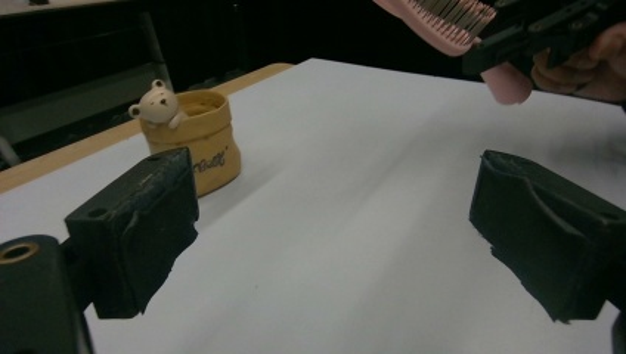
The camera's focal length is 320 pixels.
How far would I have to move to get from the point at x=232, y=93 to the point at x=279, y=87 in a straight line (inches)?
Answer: Looks like 3.0 inches.
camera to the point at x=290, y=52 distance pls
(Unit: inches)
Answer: 58.4 inches.
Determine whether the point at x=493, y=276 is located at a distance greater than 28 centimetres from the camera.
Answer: no
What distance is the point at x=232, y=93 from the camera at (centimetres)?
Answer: Approximately 51.8 centimetres.
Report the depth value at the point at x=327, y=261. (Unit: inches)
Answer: Roughly 9.2 inches from the viewpoint.
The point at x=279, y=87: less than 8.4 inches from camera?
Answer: no
